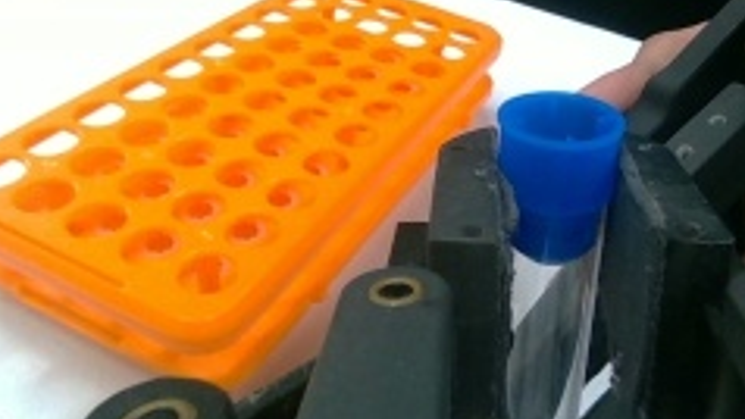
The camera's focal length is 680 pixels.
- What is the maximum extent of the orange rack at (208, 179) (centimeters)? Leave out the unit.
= 22.5
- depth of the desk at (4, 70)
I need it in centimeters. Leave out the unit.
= 36.1
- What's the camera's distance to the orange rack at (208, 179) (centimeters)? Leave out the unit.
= 24.5
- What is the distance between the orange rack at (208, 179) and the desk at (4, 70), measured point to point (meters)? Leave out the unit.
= 0.204
